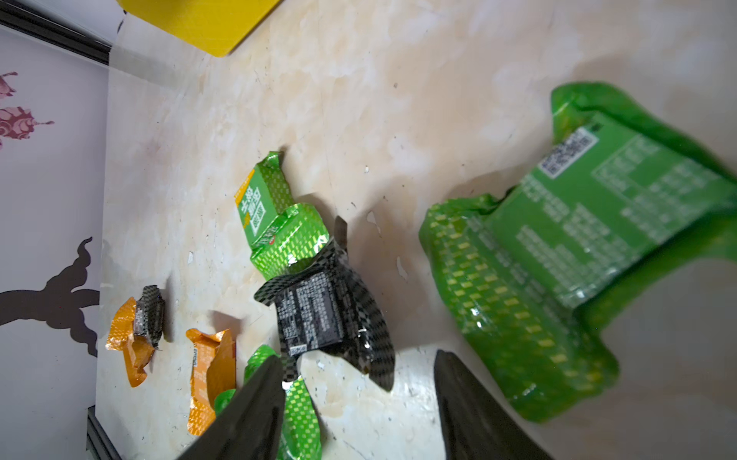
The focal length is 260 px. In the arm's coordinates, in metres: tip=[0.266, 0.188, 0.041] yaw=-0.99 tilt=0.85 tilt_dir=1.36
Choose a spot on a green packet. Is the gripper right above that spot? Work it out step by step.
Green packet: pixel (543, 261)
Going straight down, the gripper lands at: (383, 355)
Error right in the picture ≈ 0.056 m
Error up in the picture ≈ 0.038 m
Picture right, in the arm's axes = (cos(yaw), sin(yaw)) = (cos(-0.99), sin(-0.99)) = (0.549, -0.836)
Picture up, in the arm's axes = (-sin(yaw), cos(yaw)) = (0.836, 0.549)
Move = error right × picture right + error up × picture up = 0.056 × (0.549, -0.836) + 0.038 × (0.836, 0.549) = (0.063, -0.026) m
Goal = tip + move = (0.266, 0.188) + (0.063, -0.026) = (0.329, 0.162) m
Distance to move = √(0.063² + (-0.026)²) = 0.068 m
Lined up (within 0.02 m)? 0.068 ≥ 0.02, so no
